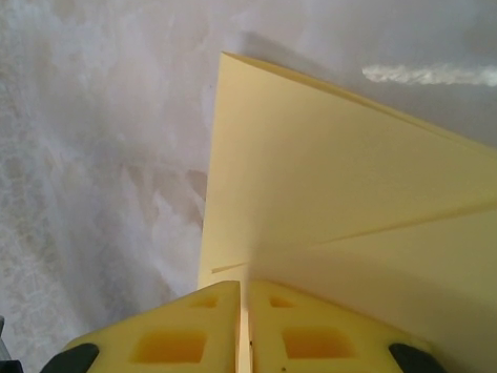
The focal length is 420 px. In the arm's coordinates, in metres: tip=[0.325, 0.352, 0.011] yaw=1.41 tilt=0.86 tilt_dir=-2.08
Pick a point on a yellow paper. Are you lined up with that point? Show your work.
Yellow paper: at (317, 163)
Spot straight below the gripper: (262, 292)
Error right in the picture ~ 0.017 m
Error up in the picture ~ 0.034 m
Picture right, in the arm's axes = (cos(yaw), sin(yaw)) = (cos(1.41), sin(1.41)) = (0.160, 0.987)
Picture up, in the arm's axes = (-sin(yaw), cos(yaw)) = (-0.987, 0.160)
Move = error right * picture right + error up * picture up = 0.017 * (0.160, 0.987) + 0.034 * (-0.987, 0.160) = (-0.031, 0.022) m
Target = tip + move = (0.325, 0.352) + (-0.031, 0.022) = (0.294, 0.374) m
Distance to move = sqrt((-0.031)**2 + 0.022**2) = 0.038 m
Lined up (within 0.02 m)? 0.038 >= 0.02, so no
